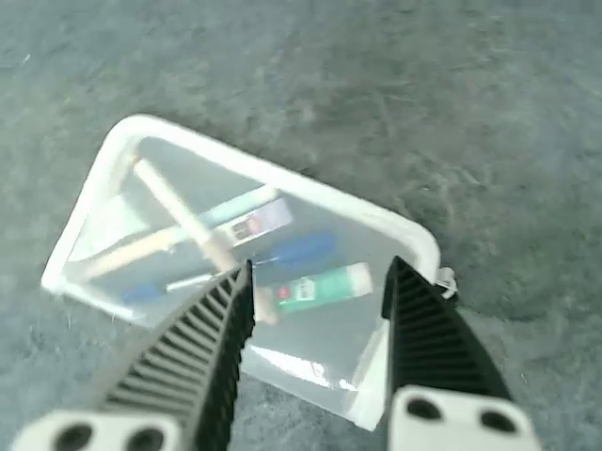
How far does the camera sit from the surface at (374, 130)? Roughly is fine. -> 11 inches
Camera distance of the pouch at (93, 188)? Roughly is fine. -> 11 inches
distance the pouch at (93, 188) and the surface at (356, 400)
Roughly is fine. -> 8 inches
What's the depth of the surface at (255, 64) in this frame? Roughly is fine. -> 11 inches
